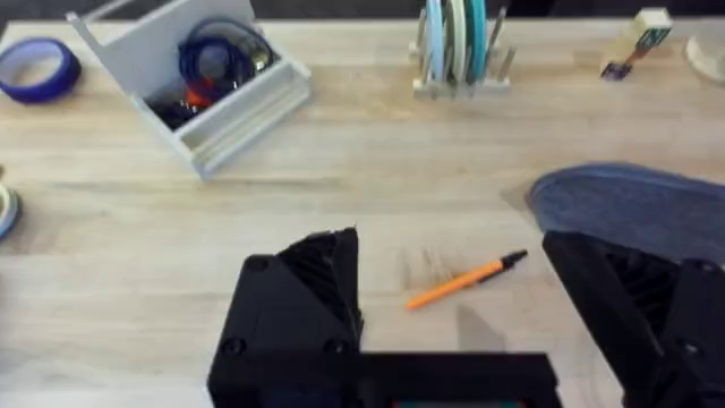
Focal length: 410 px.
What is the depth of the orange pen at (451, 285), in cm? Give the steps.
Real span ~ 14.2 cm
Edges: (407, 304), (525, 255)
Apparent span = sqrt((525 - 407)**2 + (304 - 255)**2) = 128 px
Depth = focal length * real span / apparent span = 410 * 14.2 / 128 = 45.5 cm
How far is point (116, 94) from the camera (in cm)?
55.0
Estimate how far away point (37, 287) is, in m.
0.438
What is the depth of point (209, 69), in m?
0.520
